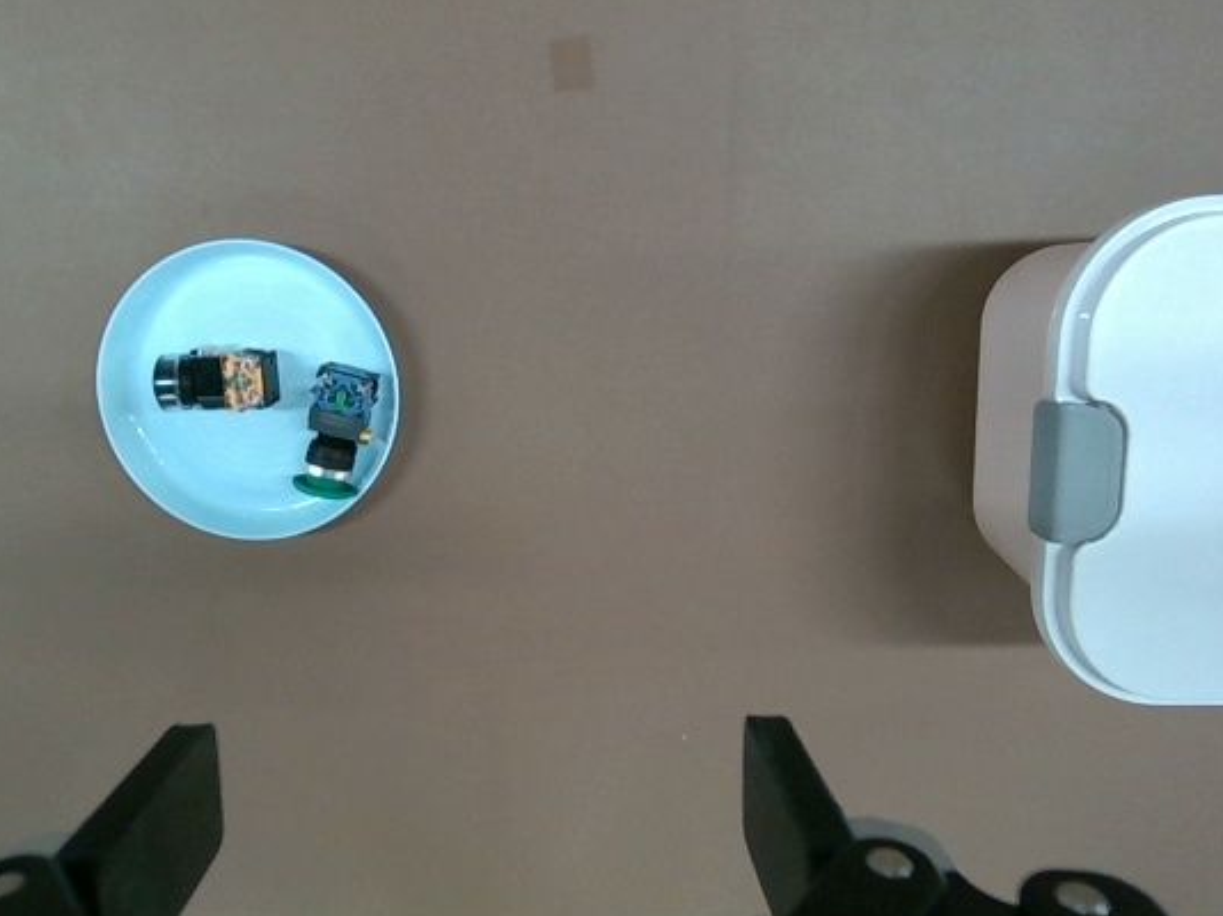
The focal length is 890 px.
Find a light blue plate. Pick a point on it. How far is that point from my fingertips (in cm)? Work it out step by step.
Where the fingertips would meet: pixel (487, 737), depth ≈ 16.4 cm
Light blue plate: pixel (218, 470), depth ≈ 55.9 cm
Forward = object depth - fingertip depth = 55.9 - 16.4 = 39.5 cm
Right of the fingertips ≈ -19.4 cm
Down from the fingertips ≈ -1.9 cm
Total distance = √(forward² + right² + down²) = √(39.5² + (-19.4)² + (-1.9)²) = 44.0 cm
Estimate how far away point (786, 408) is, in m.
0.55
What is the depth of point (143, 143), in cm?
52.7
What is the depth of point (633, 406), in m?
0.55
